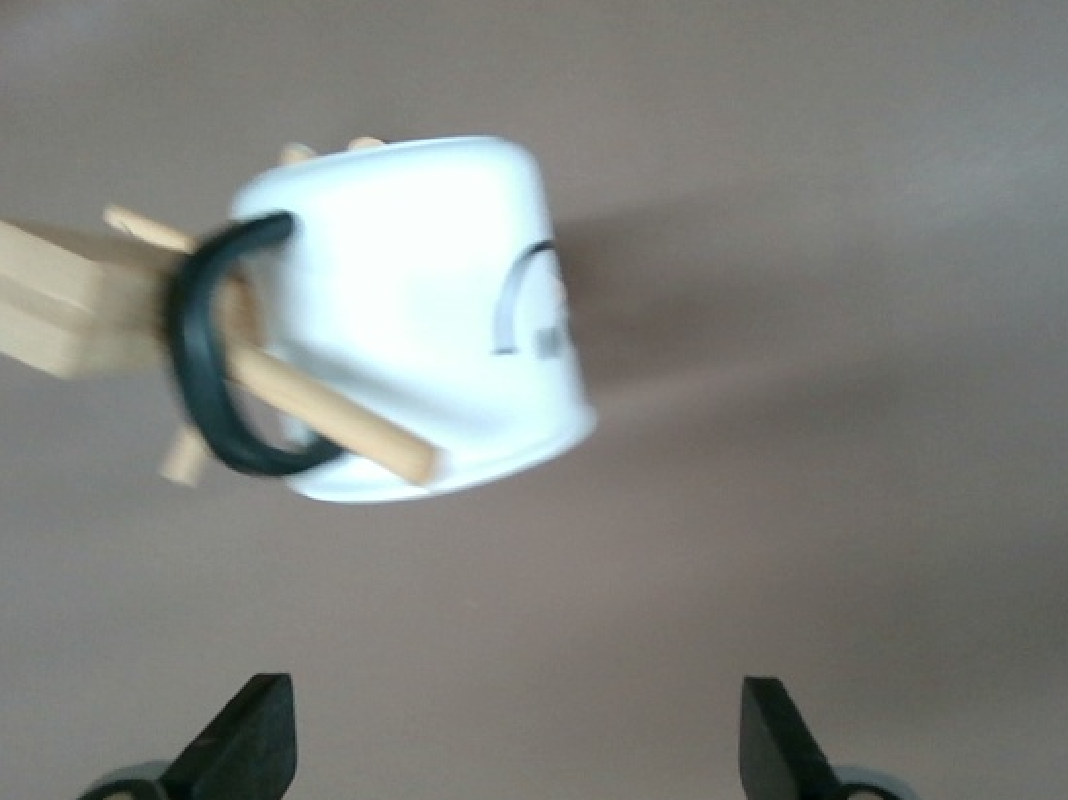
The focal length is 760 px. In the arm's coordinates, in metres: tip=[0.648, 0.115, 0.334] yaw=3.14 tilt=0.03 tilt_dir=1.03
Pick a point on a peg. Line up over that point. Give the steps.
Peg: at (334, 414)
Spot straight below the gripper: (559, 468)
Error right in the picture ≈ -0.041 m
Error up in the picture ≈ 0.066 m
Picture right, in the arm's axes = (cos(yaw), sin(yaw)) = (cos(3.14), sin(3.14)) = (-1.000, 0.002)
Picture up, in the arm's axes = (-sin(yaw), cos(yaw)) = (-0.002, -1.000)
Move = error right × picture right + error up × picture up = -0.041 × (-1.000, 0.002) + 0.066 × (-0.002, -1.000) = (0.041, -0.066) m
Target = tip + move = (0.648, 0.115) + (0.041, -0.066) = (0.689, 0.049) m
Distance to move = √(0.041² + (-0.066)²) = 0.078 m
Lined up already (within 0.02 m)? 0.078 ≥ 0.02, so no
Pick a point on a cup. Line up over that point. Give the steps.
Cup: at (418, 307)
Spot straight below the gripper: (559, 468)
Error right in the picture ≈ -0.029 m
Error up in the picture ≈ 0.091 m
Picture right, in the arm's axes = (cos(yaw), sin(yaw)) = (cos(3.14), sin(3.14)) = (-1.000, 0.002)
Picture up, in the arm's axes = (-sin(yaw), cos(yaw)) = (-0.002, -1.000)
Move = error right × picture right + error up × picture up = -0.029 × (-1.000, 0.002) + 0.091 × (-0.002, -1.000) = (0.029, -0.091) m
Target = tip + move = (0.648, 0.115) + (0.029, -0.091) = (0.677, 0.024) m
Distance to move = √(0.029² + (-0.091)²) = 0.096 m
Lined up already (within 0.02 m)? 0.096 ≥ 0.02, so no
